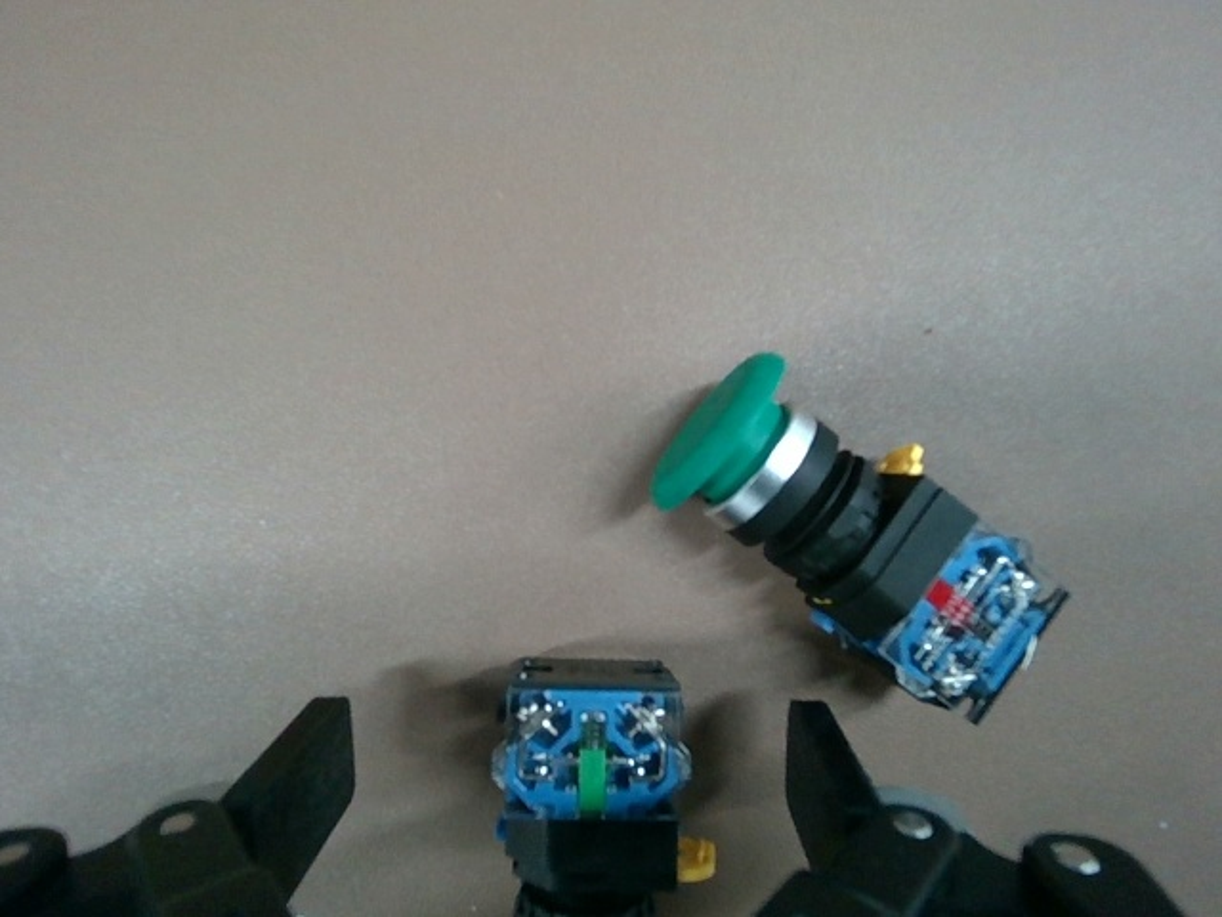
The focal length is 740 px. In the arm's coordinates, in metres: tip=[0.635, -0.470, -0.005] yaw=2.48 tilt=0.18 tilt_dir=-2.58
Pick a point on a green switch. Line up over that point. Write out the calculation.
Green switch: pixel (841, 526)
Going straight down, the gripper lands at: (570, 746)
Gap right in the picture ≈ 0.052 m
Gap up in the picture ≈ 0.048 m
Picture right, in the arm's axes = (cos(yaw), sin(yaw)) = (cos(2.48), sin(2.48)) = (-0.789, 0.614)
Picture up, in the arm's axes = (-sin(yaw), cos(yaw)) = (-0.614, -0.789)
Move = gap right × picture right + gap up × picture up = 0.052 × (-0.789, 0.614) + 0.048 × (-0.614, -0.789) = (-0.071, -0.006) m
Target = tip + move = (0.635, -0.470) + (-0.071, -0.006) = (0.564, -0.476) m
Length of the move = √((-0.071)² + (-0.006)²) = 0.071 m
Lined up already (within 0.02 m)? 0.071 ≥ 0.02, so no
